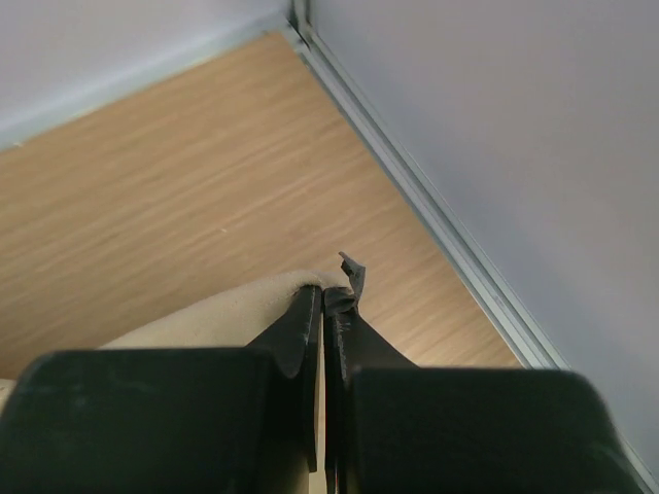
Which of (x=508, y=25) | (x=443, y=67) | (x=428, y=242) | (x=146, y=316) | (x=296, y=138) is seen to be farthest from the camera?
(x=296, y=138)

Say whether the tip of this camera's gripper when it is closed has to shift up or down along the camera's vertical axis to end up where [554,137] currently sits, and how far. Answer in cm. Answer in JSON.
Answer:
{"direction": "up", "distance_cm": 9.9}

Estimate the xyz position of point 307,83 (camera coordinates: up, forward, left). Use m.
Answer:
(0.199, 0.491, 0.029)

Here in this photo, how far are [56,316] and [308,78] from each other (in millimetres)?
379

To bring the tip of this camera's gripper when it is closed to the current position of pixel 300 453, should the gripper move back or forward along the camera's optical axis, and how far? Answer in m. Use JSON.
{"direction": "back", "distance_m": 0.083}

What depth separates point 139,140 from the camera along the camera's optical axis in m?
0.46

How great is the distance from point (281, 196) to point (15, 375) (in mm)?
302

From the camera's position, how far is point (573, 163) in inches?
11.64

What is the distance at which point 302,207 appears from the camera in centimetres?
43.7

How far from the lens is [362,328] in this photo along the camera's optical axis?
101 mm

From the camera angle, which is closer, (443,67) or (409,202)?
(443,67)

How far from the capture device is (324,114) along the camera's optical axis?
1.566 ft

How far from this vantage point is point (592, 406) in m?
0.03

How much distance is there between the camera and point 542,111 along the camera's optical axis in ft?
0.97

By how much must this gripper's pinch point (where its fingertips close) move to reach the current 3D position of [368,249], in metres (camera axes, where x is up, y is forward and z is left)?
(0.015, 0.275, -0.042)

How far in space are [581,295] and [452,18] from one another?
0.26 meters

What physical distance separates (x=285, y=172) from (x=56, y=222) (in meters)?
0.25

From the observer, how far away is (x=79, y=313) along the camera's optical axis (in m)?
0.39

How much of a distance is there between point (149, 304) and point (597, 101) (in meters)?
0.41

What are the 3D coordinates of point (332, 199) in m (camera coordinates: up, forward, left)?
(0.052, 0.442, -0.001)

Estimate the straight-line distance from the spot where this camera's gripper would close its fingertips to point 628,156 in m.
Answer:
0.23

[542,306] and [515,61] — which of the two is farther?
[542,306]

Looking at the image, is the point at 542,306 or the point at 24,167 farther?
the point at 24,167

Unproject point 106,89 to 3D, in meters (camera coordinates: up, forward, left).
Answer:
(0.193, 0.489, 0.275)

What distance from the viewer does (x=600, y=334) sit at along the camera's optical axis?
1.168 feet

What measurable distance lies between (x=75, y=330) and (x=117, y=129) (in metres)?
0.23

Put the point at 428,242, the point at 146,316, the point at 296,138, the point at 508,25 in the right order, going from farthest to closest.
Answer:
the point at 296,138 → the point at 428,242 → the point at 146,316 → the point at 508,25
